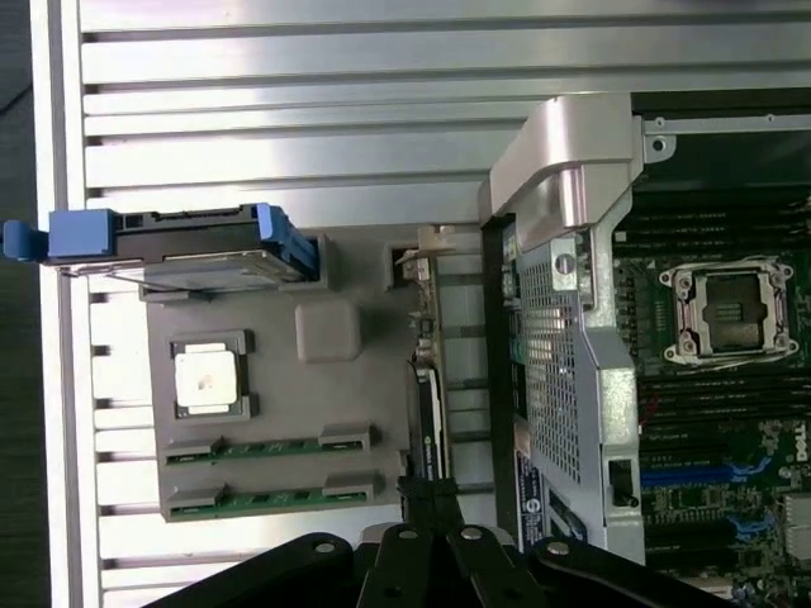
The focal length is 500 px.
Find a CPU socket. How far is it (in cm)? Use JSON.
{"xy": [730, 303], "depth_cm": 36.4}
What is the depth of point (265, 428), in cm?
36.6
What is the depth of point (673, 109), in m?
0.215
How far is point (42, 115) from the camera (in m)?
0.375
